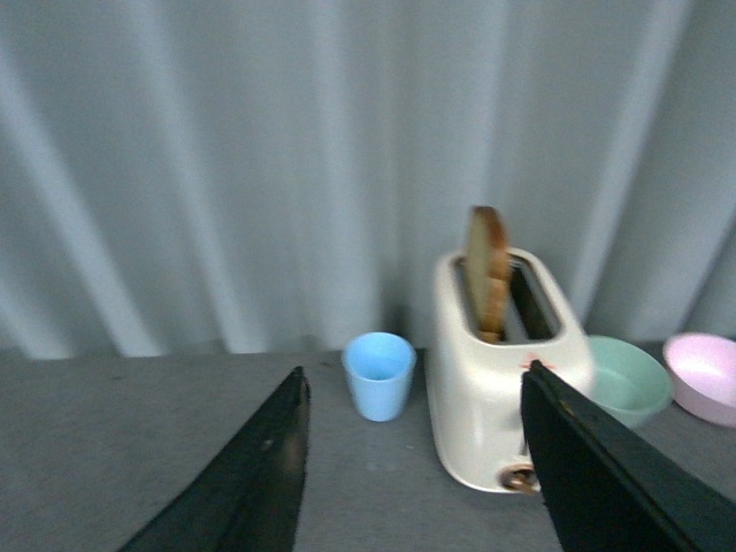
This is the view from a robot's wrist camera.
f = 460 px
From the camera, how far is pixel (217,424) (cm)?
The depth is 56.1 centimetres.
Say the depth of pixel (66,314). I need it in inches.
I'd say 24.8 inches.
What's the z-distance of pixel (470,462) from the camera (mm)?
About 435 millimetres.
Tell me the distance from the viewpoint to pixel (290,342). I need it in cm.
Roughly 65.4 centimetres from the viewpoint.
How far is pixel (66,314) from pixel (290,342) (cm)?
Around 31.0 centimetres.
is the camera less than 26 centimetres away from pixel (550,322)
no
